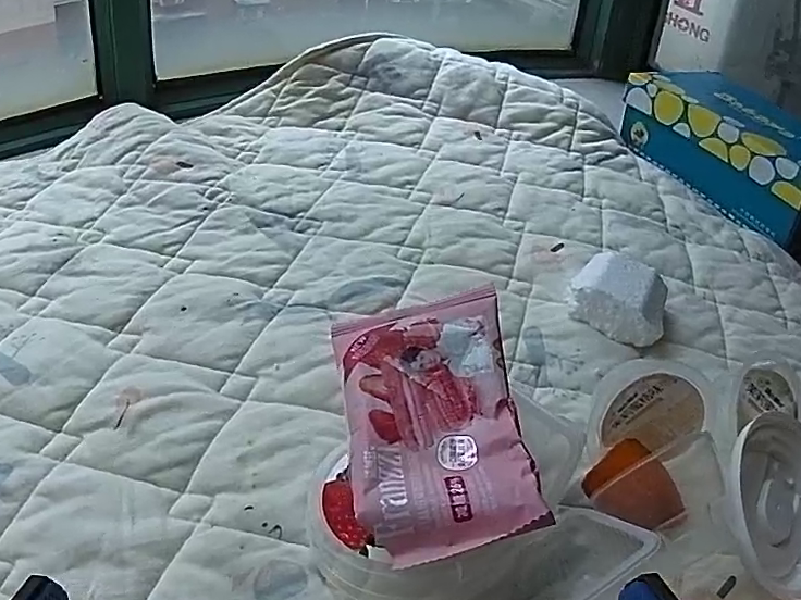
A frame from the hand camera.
The pink wrapper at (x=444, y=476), when compared with the white foam block at (x=613, y=295) in the photo, sits on the left.
direction to move the blue tissue box at (x=722, y=137) to reach the pink wrapper, left or right: left
Looking at the image, the pink wrapper is positioned relative to the blue tissue box at (x=722, y=137) in this vertical direction: down.
Toward the white foam block at (x=613, y=295), the blue tissue box at (x=722, y=137) must move in the image in this vertical direction: down.
